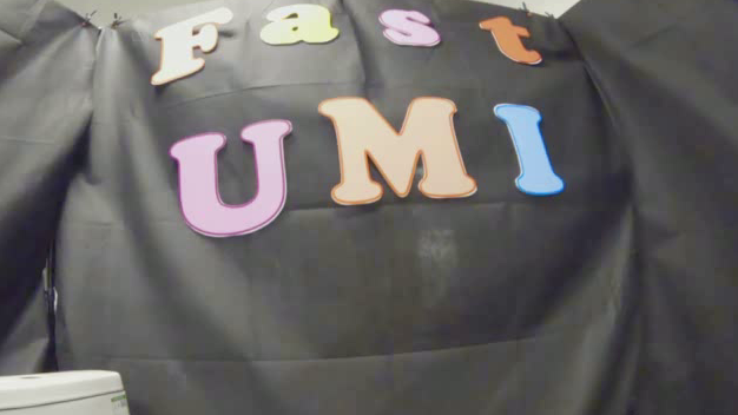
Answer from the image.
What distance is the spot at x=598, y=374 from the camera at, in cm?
The depth is 75.8 centimeters.
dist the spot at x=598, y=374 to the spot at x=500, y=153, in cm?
Looks like 66.9 centimeters.
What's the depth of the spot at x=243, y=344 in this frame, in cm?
71.9 centimeters or so.
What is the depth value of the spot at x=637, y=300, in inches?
Roughly 33.1 inches from the viewpoint.
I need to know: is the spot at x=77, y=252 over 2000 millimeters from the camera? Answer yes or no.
no
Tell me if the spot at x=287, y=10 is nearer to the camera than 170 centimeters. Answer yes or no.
yes
